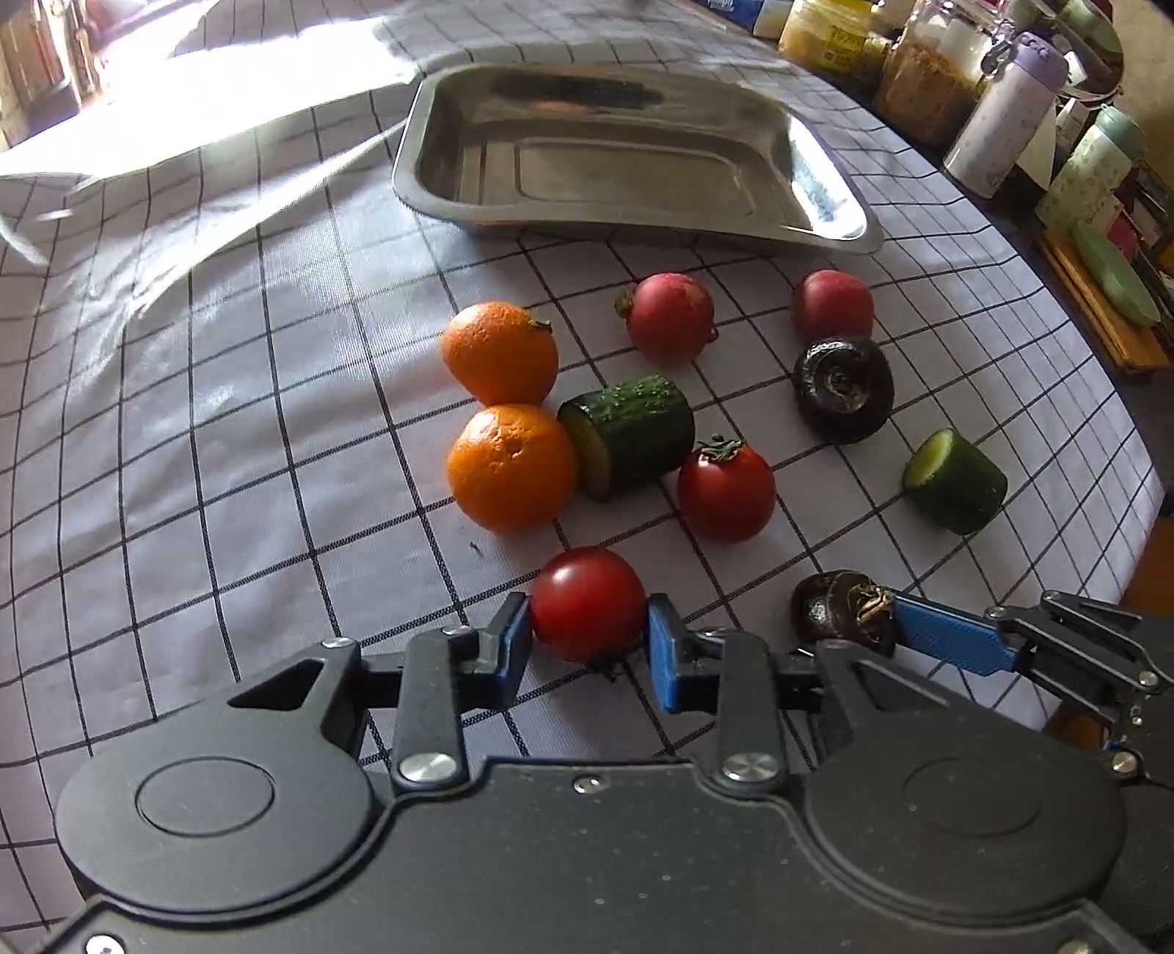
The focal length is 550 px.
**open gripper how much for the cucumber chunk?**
Looks like 1.5 inches.

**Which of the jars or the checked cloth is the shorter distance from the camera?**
The checked cloth is nearer the lens.

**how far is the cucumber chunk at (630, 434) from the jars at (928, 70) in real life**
Straight line: 20.4 inches.

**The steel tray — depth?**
Maybe 11.3 inches.

